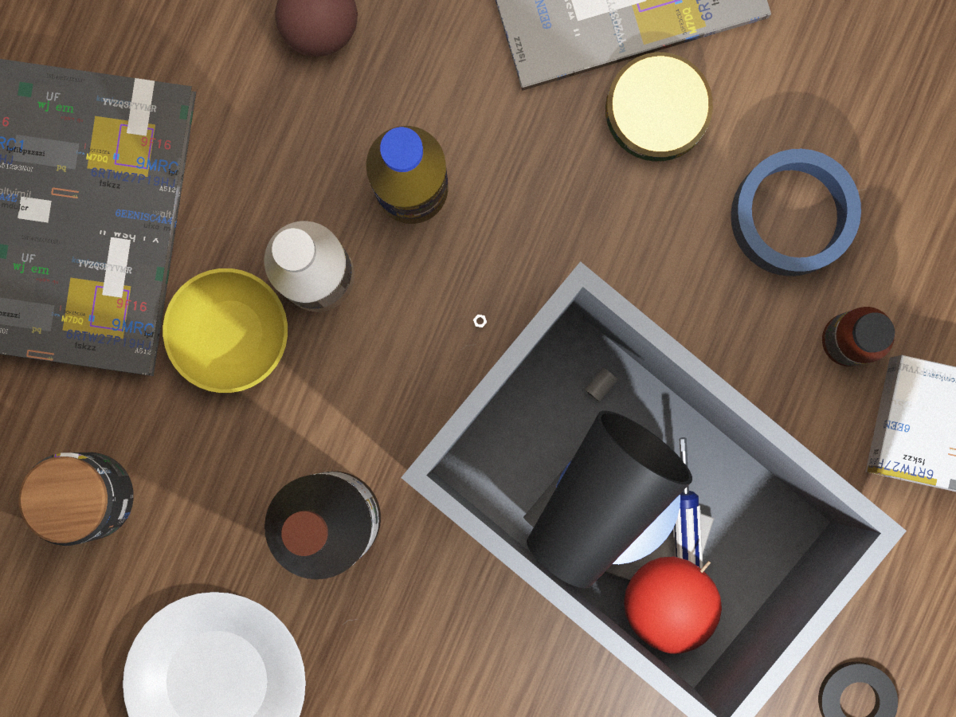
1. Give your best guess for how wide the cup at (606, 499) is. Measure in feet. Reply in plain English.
The cup at (606, 499) has a width of 0.2 ft.
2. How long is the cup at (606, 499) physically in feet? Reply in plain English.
Judging from the image, the cup at (606, 499) is about 0.4 ft long.
